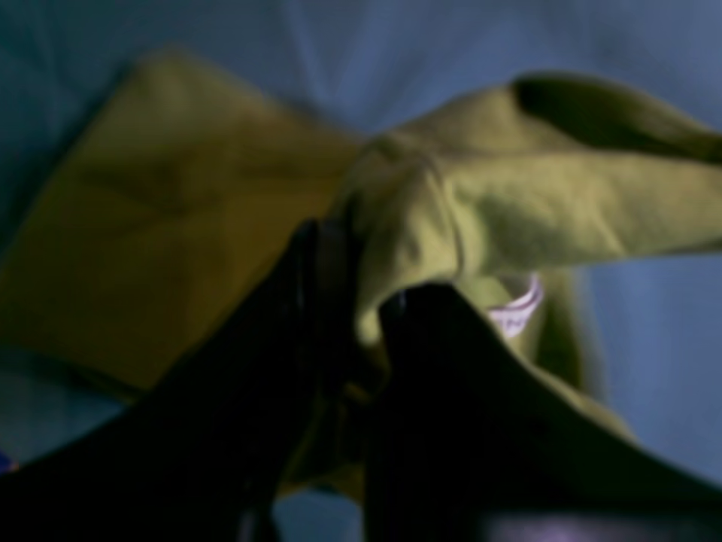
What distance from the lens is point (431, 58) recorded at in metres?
0.234

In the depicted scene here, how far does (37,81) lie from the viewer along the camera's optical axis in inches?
8.61

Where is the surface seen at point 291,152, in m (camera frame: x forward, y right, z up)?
(0.209, -0.035, 0.060)

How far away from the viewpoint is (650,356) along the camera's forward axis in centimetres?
22.8

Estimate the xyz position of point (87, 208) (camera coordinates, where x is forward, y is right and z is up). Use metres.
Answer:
(0.199, -0.134, 0.031)

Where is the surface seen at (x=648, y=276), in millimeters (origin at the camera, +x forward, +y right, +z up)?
(230, 160, -3)

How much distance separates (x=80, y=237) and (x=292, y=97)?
129 millimetres

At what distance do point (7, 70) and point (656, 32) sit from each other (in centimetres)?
36.9

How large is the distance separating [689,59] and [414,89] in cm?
16.7

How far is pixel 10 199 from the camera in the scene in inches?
8.46

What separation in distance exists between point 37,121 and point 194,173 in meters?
0.098

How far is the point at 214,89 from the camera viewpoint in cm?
22.1

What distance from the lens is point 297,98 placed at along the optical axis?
227 millimetres

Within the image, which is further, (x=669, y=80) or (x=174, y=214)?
(x=669, y=80)

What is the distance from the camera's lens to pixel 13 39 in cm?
21.9

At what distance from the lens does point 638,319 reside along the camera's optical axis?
0.750 feet

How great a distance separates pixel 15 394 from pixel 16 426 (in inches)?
0.64

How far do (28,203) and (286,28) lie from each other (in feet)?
0.553

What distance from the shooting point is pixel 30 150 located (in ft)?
0.711
